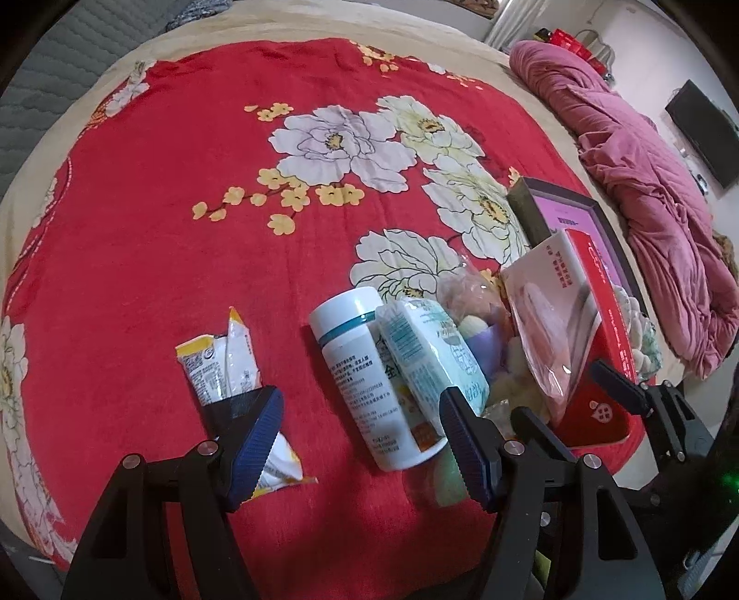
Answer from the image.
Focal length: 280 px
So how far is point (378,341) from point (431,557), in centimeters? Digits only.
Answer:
16.4
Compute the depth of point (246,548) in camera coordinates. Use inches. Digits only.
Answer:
4.9
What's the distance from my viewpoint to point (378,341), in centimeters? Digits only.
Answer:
15.8
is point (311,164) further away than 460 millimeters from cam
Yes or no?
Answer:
No.
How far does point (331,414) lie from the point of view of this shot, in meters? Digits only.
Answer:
0.172
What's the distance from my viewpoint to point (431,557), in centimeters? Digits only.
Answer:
14.5
